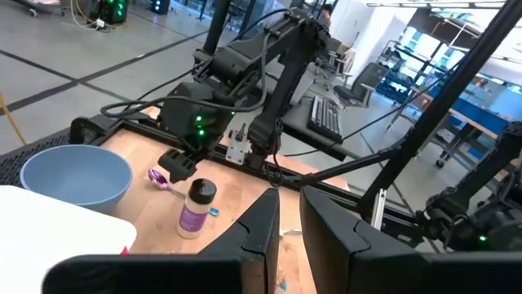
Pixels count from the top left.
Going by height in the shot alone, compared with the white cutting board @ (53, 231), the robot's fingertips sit higher.
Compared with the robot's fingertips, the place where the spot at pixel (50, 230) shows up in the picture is lower.
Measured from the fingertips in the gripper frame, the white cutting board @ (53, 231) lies 0.28 meters to the left, 0.16 meters down and 0.19 meters forward.
